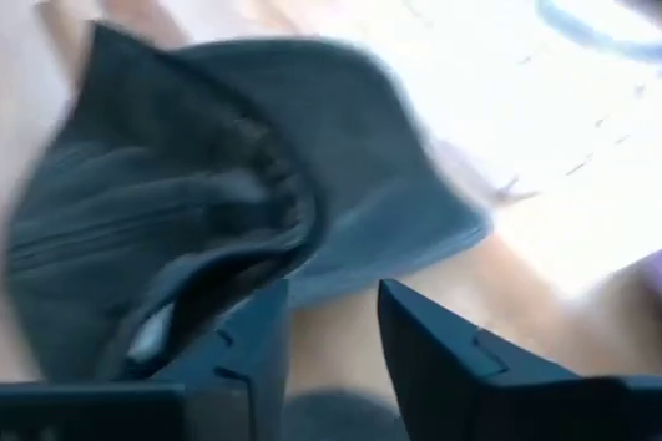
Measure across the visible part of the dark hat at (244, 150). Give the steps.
Real size: about 23.8 cm
Edges: (6, 244), (395, 92)
Apparent size = sqrt((395 - 6)^2 + (244 - 92)^2) = 418 px
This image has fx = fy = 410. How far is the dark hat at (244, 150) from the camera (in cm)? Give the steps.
Depth = focal length * real size / apparent size = 410 * 23.8 / 418 = 23.3 cm
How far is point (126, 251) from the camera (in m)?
0.204
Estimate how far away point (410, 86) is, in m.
0.267
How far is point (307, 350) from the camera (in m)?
0.185
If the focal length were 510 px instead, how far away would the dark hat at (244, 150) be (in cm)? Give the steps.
Depth = focal length * real size / apparent size = 510 * 23.8 / 418 = 29.0 cm
